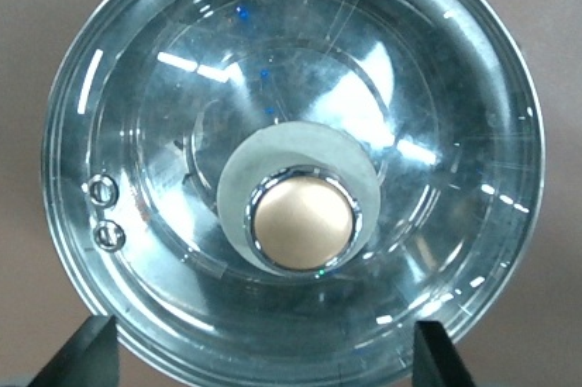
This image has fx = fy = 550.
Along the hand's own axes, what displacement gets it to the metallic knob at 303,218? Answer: 1.1 centimetres to the right, 3.3 centimetres up, 3.6 centimetres forward
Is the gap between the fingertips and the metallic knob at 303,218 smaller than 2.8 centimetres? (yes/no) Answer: No
